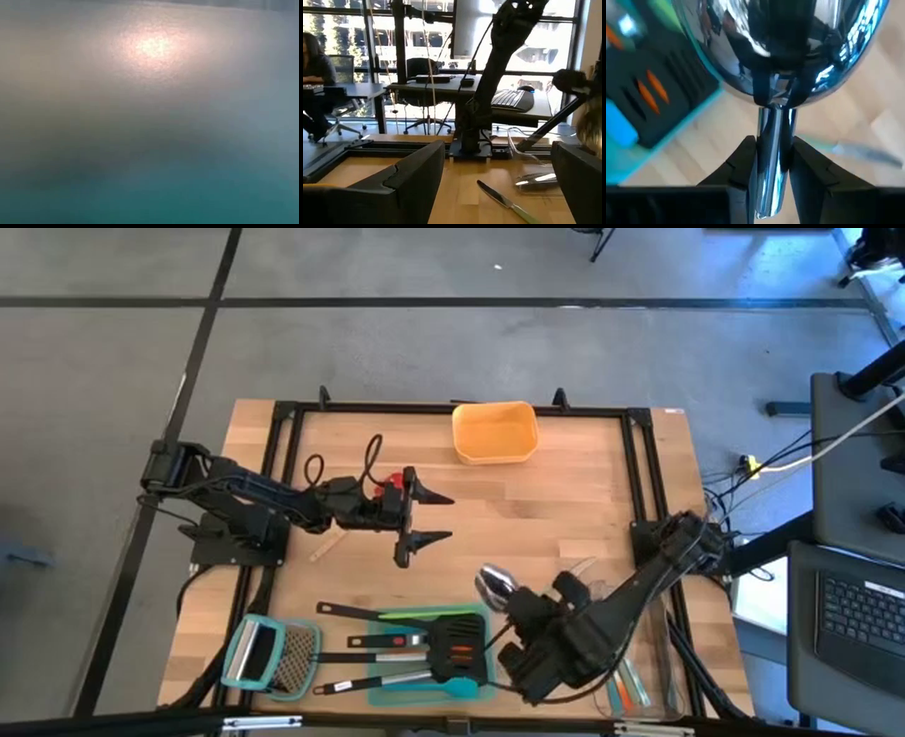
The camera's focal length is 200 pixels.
EE-frame delta to the knife located at x=505, y=202: right by 5 centimeters / down by 27 centimeters / forward by 24 centimeters
